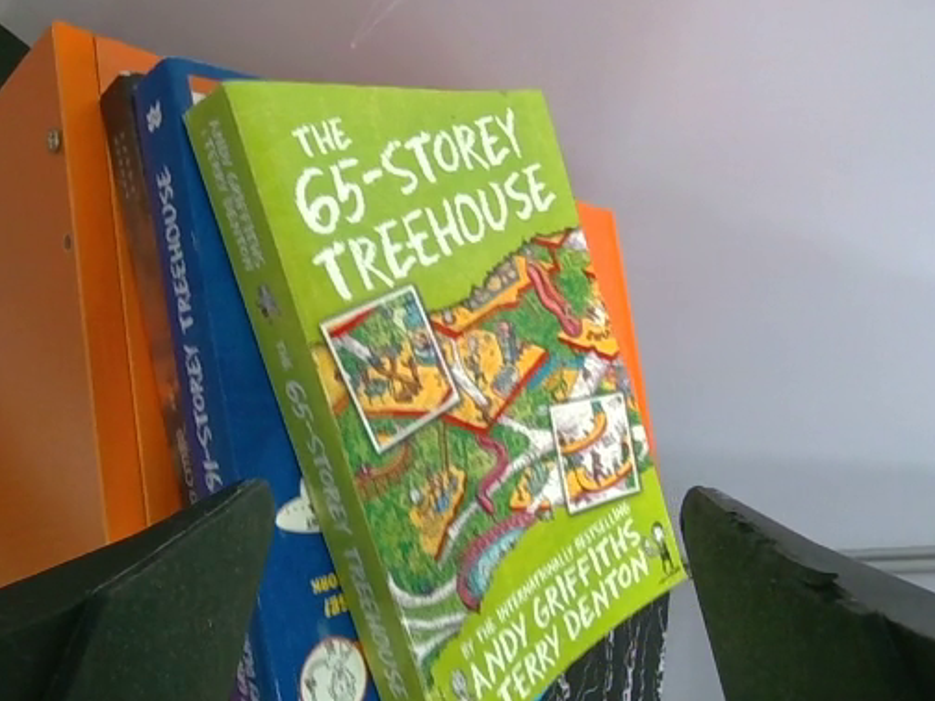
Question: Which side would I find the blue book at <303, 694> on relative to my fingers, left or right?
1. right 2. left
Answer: 2. left

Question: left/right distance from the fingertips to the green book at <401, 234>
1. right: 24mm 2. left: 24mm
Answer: 2. left: 24mm

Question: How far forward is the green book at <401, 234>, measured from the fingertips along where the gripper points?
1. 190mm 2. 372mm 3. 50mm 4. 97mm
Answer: 4. 97mm

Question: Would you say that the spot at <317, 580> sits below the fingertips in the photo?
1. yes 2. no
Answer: 1. yes

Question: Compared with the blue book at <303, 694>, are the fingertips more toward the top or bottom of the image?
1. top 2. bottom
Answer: 1. top

